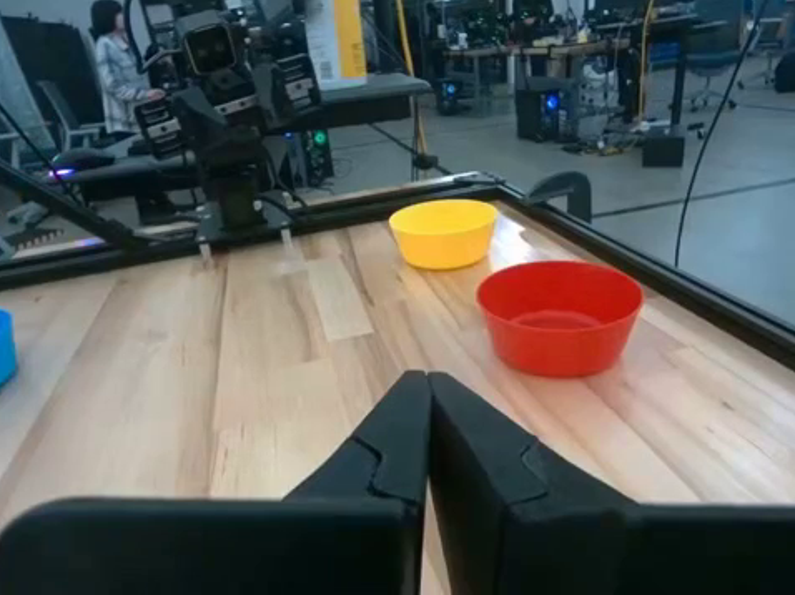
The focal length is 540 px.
the red bowl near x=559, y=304 fingertip range	36.5 cm.
